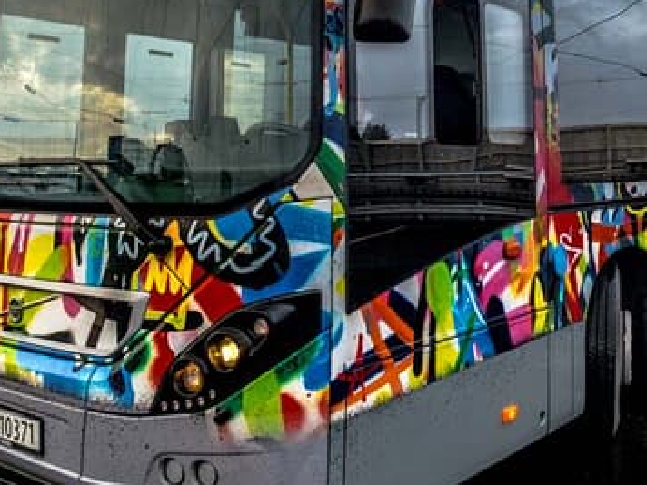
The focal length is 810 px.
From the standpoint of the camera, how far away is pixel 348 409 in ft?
9.62

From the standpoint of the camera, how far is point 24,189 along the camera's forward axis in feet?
11.1

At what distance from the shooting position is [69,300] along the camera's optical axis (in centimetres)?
314

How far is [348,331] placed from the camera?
9.59ft

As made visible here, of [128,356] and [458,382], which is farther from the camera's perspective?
[458,382]

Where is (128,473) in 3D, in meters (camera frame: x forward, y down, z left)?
(2.96, 0.80, 0.67)

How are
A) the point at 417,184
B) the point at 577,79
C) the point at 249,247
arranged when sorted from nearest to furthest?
the point at 249,247
the point at 417,184
the point at 577,79

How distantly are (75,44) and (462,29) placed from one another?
1.63 m

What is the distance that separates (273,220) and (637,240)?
3.26m

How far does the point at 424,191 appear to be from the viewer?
330cm

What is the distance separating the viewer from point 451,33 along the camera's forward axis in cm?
348

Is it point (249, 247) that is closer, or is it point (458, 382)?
point (249, 247)

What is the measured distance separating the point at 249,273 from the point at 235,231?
0.15 metres

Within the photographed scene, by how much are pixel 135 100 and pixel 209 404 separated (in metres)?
1.13

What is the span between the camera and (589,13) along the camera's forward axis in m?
4.68

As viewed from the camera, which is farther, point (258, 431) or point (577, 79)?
point (577, 79)

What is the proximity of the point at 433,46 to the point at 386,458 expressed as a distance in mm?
1691

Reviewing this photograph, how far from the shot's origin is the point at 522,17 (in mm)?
4004

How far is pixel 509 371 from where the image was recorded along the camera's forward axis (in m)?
3.85

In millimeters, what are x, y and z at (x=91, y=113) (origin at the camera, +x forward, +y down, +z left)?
(3163, -494, 869)

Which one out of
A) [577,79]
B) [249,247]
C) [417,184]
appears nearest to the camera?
[249,247]

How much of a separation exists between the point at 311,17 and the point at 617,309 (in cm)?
306

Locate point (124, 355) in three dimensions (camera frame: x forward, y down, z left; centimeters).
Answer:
(296, 39, 69)
